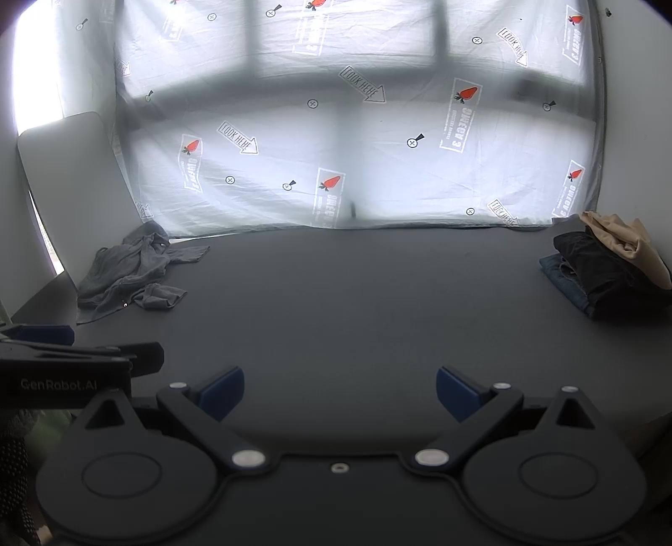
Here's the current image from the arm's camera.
What depth does the camera see the surface at (365, 421) at?
Answer:
40.9 centimetres
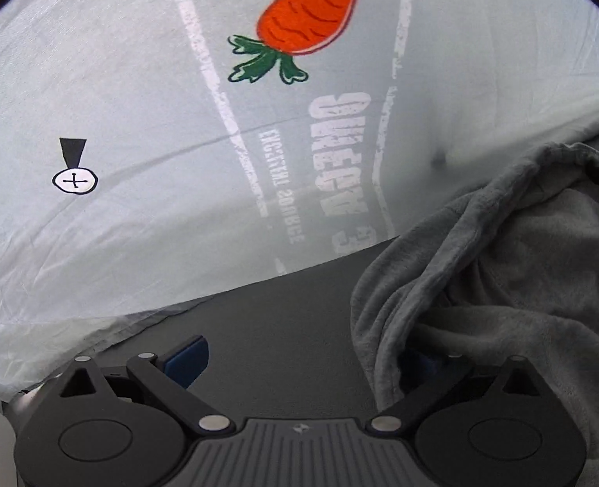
What depth does the camera see the surface at (530, 185) at?
Answer:
14.4 centimetres
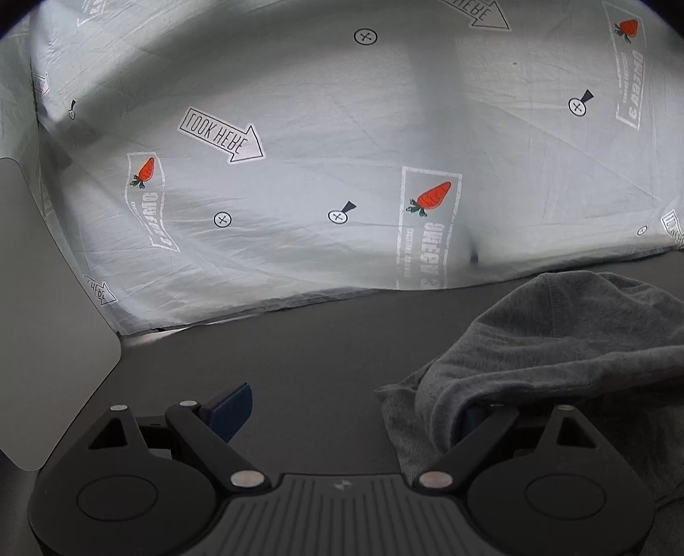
What depth does the camera see the surface at (406, 163) at?
Answer:
38.8 centimetres
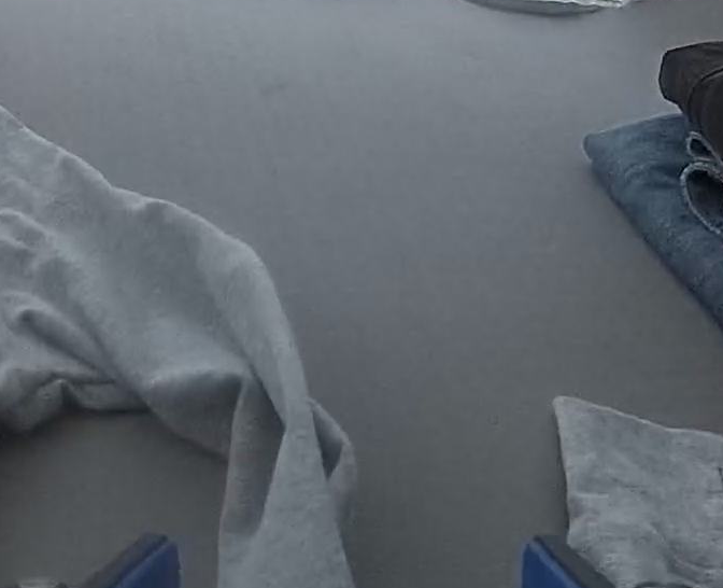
What depth does the camera see the surface at (371, 561) at?
Answer:
26.2 centimetres
